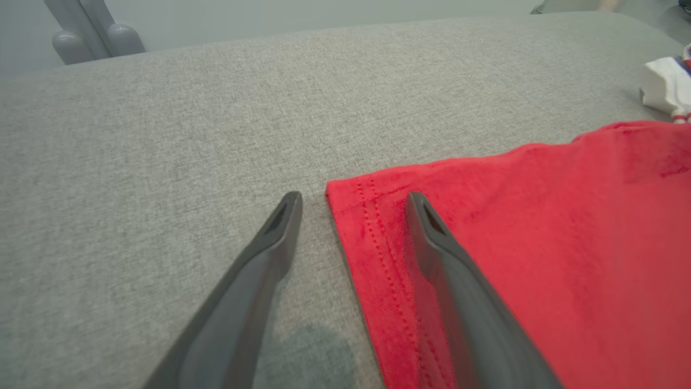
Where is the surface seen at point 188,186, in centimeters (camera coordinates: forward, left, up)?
(10.3, 6.2, 0.0)

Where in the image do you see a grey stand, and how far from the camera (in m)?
[92, 32], 0.341 m

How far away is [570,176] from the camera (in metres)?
0.118

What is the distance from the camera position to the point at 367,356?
79 mm

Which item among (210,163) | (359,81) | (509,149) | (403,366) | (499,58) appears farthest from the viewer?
(499,58)

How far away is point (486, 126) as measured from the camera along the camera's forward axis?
145 mm

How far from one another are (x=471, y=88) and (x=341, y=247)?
0.449ft

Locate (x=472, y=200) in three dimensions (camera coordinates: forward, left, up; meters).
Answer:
(0.107, -0.052, -0.006)

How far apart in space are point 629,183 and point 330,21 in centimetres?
48.8

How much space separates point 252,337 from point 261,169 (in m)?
0.067

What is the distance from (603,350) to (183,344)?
127mm

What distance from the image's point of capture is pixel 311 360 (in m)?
0.076

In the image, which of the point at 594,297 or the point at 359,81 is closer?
the point at 594,297

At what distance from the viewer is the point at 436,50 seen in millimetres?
196

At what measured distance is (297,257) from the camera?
92mm

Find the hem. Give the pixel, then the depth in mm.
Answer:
(378, 237), 94 mm

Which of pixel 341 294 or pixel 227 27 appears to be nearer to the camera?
pixel 341 294

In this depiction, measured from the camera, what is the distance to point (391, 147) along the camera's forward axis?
0.127m

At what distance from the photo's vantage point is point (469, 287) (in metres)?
0.065
